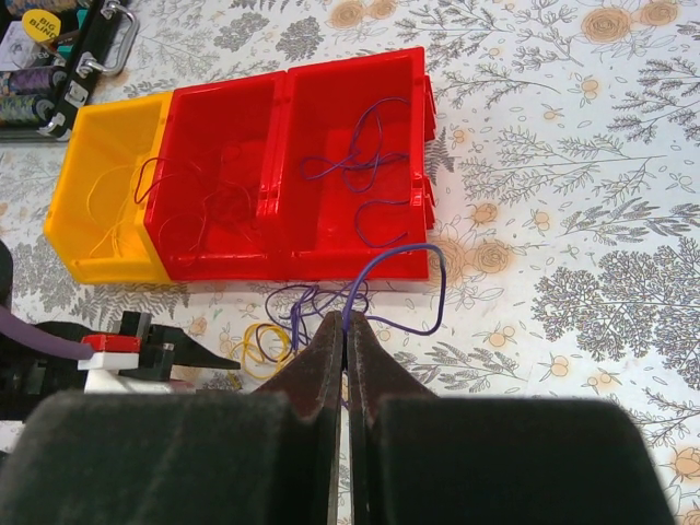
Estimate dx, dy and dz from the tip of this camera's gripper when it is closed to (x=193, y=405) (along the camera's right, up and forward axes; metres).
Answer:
(-0.011, 0.008, -0.115)

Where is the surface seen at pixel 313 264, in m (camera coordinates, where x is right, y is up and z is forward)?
(-0.030, 0.003, 0.350)

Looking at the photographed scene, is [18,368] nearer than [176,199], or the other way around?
[18,368]

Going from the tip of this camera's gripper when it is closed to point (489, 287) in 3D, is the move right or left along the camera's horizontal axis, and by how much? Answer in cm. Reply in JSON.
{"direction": "right", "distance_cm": 11.3}

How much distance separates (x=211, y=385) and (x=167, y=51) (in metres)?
0.436

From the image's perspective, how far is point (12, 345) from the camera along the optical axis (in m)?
0.232

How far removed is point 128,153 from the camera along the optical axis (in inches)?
19.44

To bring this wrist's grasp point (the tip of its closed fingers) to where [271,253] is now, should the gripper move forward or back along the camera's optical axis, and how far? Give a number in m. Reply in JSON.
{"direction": "forward", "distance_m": 0.204}

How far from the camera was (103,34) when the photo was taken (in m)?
0.580

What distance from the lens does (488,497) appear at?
0.030 metres

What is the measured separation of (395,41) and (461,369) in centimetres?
33.9

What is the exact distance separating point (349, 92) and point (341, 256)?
0.500 ft

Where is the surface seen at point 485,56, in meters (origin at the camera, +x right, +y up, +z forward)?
(0.130, 0.203, 0.410)

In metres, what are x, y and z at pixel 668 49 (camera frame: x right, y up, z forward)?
(0.268, 0.183, 0.358)

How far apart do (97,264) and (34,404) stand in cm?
21.0

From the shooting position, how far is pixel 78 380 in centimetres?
24.5

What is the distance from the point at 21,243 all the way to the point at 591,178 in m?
0.635

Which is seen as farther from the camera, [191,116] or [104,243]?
[104,243]

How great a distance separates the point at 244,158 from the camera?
45.6 cm

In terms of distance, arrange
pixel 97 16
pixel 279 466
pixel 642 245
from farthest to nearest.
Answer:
pixel 97 16 → pixel 642 245 → pixel 279 466

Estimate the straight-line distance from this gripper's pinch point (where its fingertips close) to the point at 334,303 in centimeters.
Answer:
23.2

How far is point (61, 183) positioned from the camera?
42.0 cm

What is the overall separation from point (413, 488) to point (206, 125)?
45.5cm

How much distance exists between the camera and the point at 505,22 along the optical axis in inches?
16.31

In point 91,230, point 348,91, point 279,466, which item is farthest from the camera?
point 91,230

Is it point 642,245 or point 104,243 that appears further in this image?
point 104,243

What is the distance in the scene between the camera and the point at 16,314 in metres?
0.495
